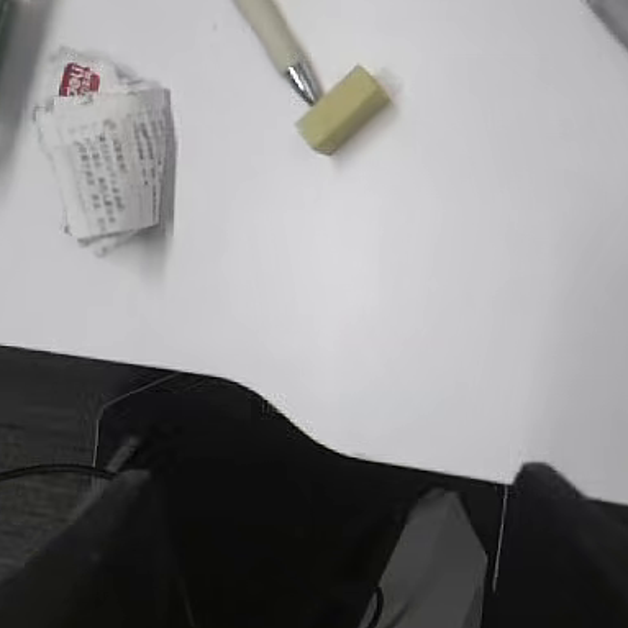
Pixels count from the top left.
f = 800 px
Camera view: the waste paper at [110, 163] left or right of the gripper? left
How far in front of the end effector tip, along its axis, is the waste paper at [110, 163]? 20.3 cm
